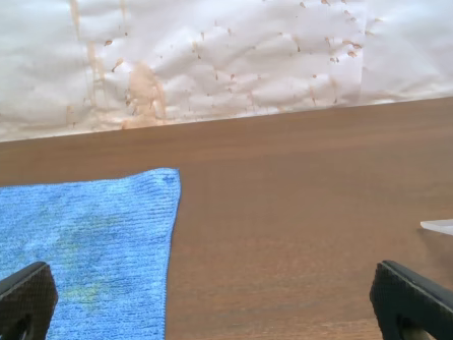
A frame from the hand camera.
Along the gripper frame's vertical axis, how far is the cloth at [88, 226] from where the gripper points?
Down by 16.4cm.
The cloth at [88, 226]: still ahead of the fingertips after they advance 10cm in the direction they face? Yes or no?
Yes.
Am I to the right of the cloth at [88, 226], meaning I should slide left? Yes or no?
Yes.
